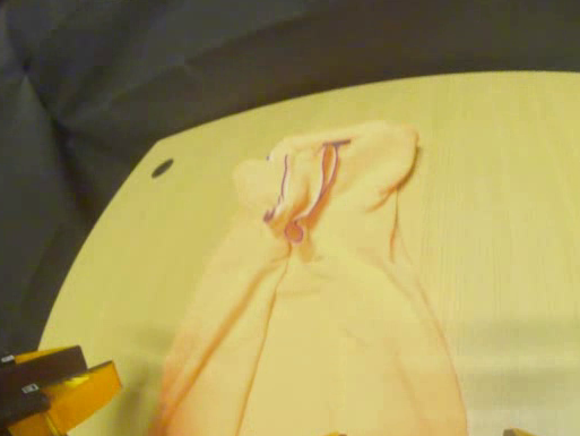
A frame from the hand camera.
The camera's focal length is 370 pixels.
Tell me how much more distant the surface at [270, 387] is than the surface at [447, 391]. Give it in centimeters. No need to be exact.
6
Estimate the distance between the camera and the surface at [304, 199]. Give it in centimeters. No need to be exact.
37
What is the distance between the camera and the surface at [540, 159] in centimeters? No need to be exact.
31
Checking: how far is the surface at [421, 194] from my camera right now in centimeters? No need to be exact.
34
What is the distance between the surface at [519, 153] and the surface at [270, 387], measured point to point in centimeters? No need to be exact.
35
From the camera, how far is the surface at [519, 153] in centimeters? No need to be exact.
33
